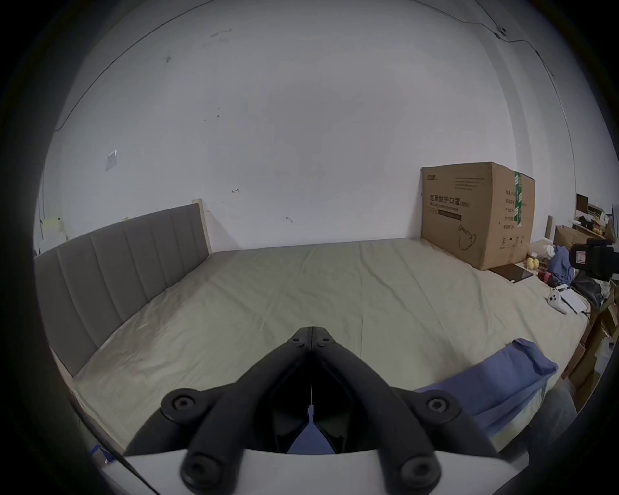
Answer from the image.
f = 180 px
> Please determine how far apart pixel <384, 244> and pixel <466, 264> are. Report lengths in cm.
about 50.1cm
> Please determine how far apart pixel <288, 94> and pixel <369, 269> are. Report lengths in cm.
about 113.8cm
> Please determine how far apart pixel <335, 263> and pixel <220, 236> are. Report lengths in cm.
about 82.1cm
